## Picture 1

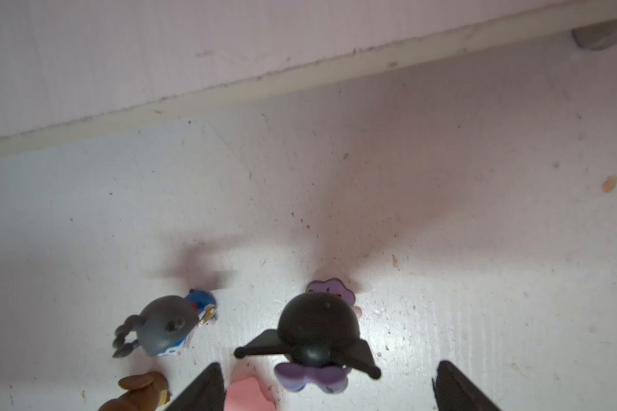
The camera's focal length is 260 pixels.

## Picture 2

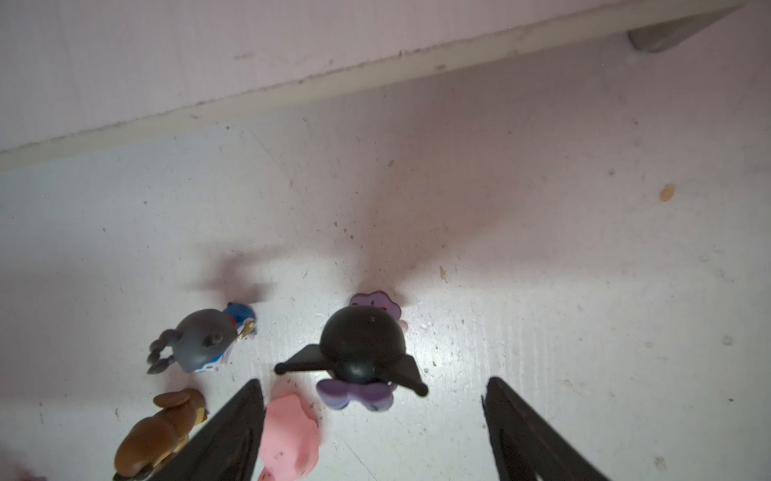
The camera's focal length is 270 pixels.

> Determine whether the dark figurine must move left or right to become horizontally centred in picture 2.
right
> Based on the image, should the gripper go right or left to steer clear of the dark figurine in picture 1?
right
